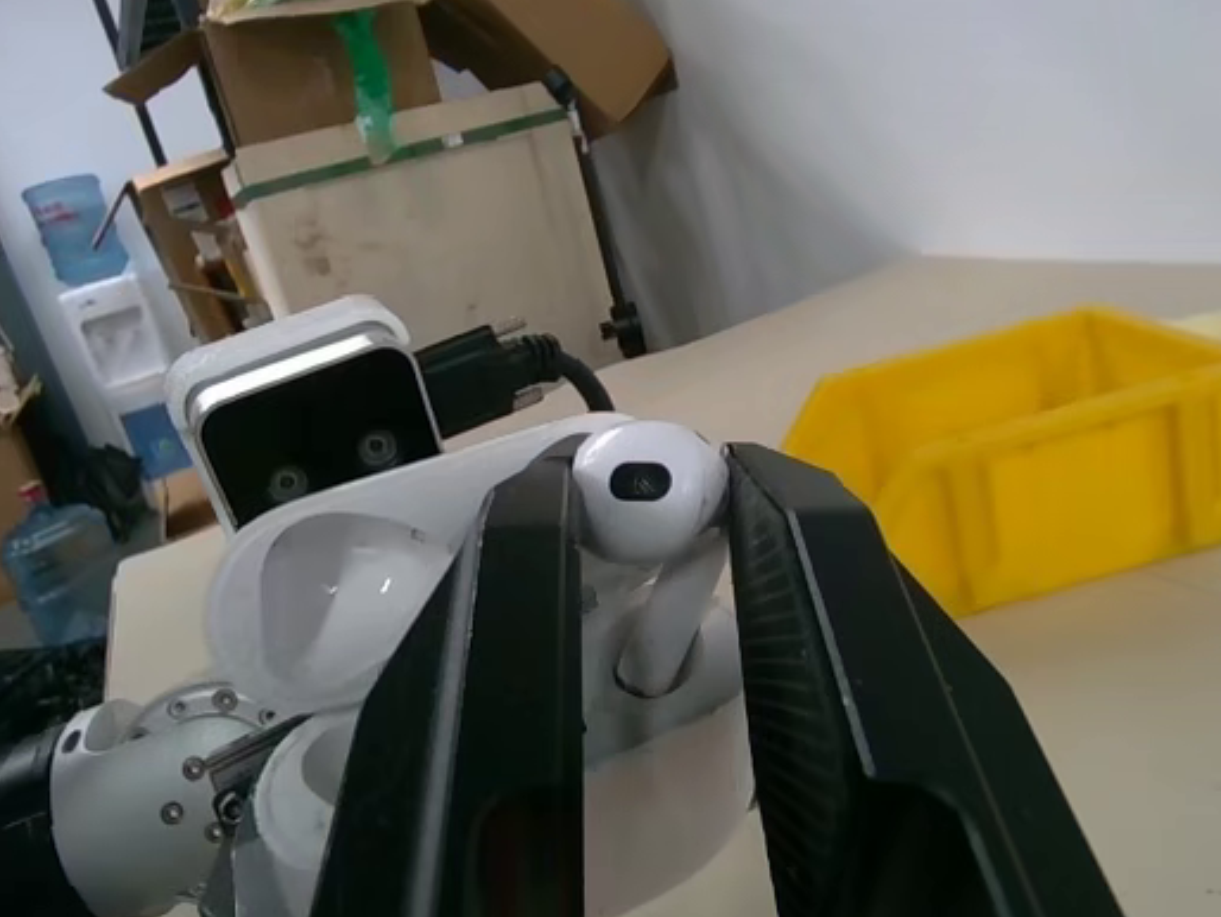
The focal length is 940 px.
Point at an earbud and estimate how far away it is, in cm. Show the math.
Location: (649, 481)
Endpoints: (649, 421), (649, 564)
Size in the image = 564 - 421 = 143 px
Real size ≈ 1.5 cm
Depth = focal length * real size / size in the image = 940 * 1.5 / 143 = 9.9 cm
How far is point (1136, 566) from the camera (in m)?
0.410
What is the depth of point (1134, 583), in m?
0.403
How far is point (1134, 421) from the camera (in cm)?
37.9
